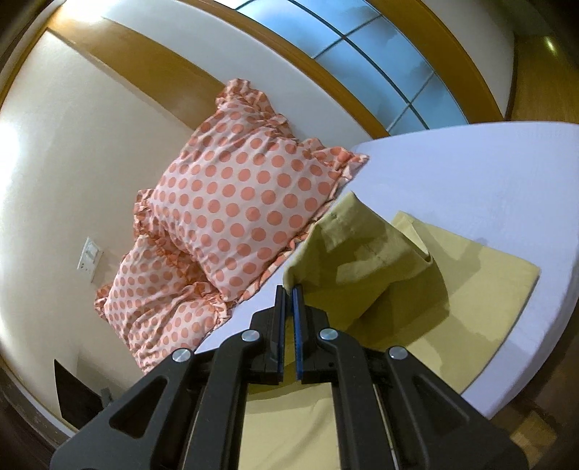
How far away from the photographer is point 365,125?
0.615 metres

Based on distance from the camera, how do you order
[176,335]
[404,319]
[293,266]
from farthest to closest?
[176,335] > [404,319] > [293,266]

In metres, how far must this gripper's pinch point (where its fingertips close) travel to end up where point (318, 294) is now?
0.018

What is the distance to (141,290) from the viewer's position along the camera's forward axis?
54.6 centimetres

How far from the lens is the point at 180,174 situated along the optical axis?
474 mm

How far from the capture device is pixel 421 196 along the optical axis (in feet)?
0.726

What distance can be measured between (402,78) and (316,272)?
4.435ft

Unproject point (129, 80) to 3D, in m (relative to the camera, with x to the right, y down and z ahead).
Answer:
(-0.520, -0.502, 0.442)

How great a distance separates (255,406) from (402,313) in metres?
0.186

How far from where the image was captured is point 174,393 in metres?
0.046

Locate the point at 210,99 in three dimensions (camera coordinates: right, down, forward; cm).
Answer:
(-22.4, -38.8, 52.3)

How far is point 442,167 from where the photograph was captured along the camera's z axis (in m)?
0.213

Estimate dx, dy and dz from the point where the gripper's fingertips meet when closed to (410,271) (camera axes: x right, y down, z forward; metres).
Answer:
(0.081, -0.011, 0.004)

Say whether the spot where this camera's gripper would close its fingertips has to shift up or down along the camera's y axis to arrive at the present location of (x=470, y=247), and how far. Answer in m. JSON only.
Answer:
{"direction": "up", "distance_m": 0.027}

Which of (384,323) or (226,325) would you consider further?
(226,325)

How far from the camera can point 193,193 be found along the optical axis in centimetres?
45.1

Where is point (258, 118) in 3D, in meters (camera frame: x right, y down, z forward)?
(-0.073, -0.281, 0.481)

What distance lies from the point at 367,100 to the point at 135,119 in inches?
40.82

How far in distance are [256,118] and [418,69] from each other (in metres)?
1.213

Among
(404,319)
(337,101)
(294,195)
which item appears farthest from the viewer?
(337,101)

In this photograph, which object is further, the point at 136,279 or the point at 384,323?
the point at 136,279

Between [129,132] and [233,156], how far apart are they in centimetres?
41.8

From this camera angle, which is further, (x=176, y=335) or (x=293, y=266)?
(x=176, y=335)

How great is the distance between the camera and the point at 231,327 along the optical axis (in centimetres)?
42.1

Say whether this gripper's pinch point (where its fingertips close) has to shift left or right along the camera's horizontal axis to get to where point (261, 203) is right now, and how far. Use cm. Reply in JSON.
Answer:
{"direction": "left", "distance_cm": 5.4}

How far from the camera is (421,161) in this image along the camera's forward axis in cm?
26.1

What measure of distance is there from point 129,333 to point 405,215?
0.824 metres
